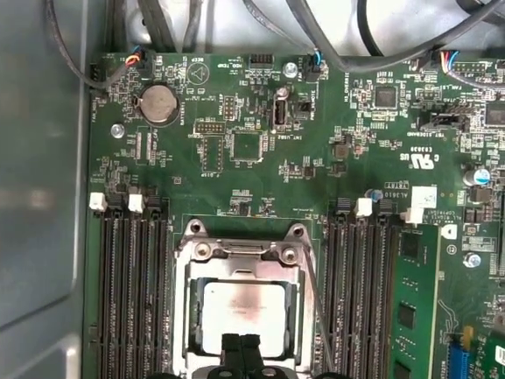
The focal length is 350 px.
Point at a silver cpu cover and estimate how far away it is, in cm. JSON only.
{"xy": [239, 286], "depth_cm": 18.3}
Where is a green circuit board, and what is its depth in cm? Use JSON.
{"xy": [245, 162], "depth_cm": 19.1}
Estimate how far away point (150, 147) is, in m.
0.193
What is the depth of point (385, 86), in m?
0.185
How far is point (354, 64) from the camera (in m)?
0.177
